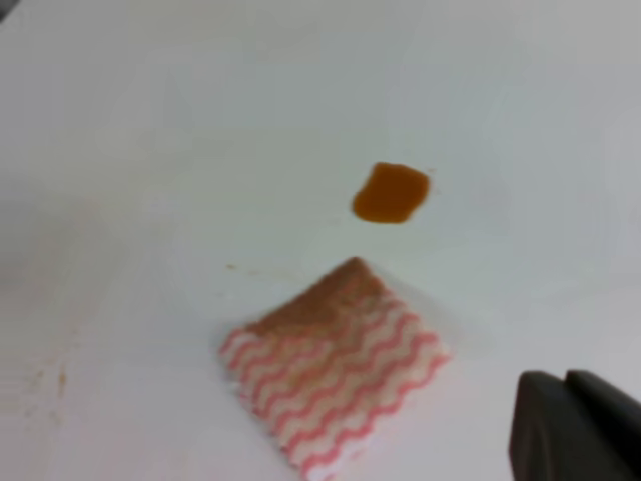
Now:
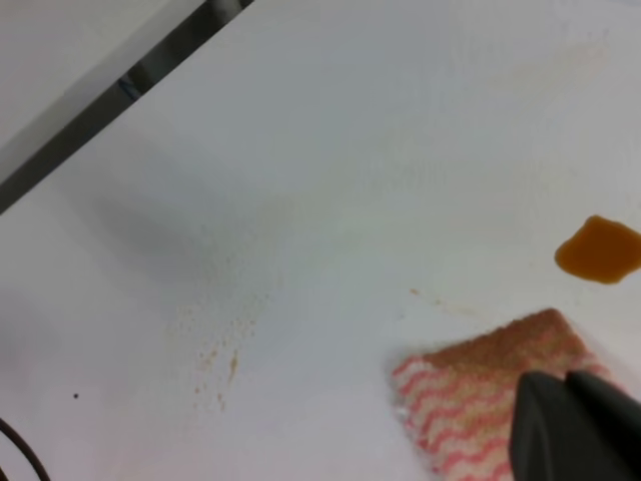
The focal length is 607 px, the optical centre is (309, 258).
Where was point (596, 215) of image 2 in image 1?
[380, 162]
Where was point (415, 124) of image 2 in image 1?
[208, 101]
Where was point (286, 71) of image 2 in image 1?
[70, 65]
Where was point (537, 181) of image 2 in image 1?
[327, 139]
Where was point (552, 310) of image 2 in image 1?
[355, 258]
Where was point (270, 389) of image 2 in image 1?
[104, 395]
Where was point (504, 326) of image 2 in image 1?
[315, 282]
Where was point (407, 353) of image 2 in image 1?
[230, 328]
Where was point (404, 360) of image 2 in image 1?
[228, 335]
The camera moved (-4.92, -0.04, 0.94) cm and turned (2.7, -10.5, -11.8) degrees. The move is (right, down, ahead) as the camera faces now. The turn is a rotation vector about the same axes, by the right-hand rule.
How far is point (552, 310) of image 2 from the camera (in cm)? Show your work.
Match in image 1: (355, 258)
Lens distortion: small
With the camera's turn undone = (355, 258) rotated by (-2.7, 10.5, 11.8) degrees = (465, 308)
Parallax in x = 465 - 552 = -87 px
Pixels from centre = 465 - 309 = 156 px
Depth = (focal length × move right - pixels from centre × move ahead) / parallax = (607 × (-4.92) - 156 × 0.94) / (-87) = (-2986.44 - 146.64) / (-87) = -3133.08 / (-87) = 36.0 cm
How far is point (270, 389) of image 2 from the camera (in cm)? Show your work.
Match in image 1: (104, 395)
Lens distortion: small
With the camera's turn undone = (104, 395) rotated by (-2.7, 10.5, 11.8) degrees = (195, 386)
Parallax in x = 195 - 270 = -75 px
Pixels from centre = 195 - 309 = -114 px
Depth = (focal length × move right - pixels from centre × move ahead) / parallax = (607 × (-4.92) - (-114) × 0.94) / (-75) = (-2986.44 - (-107.16)) / (-75) = -2879.28 / (-75) = 38.4 cm
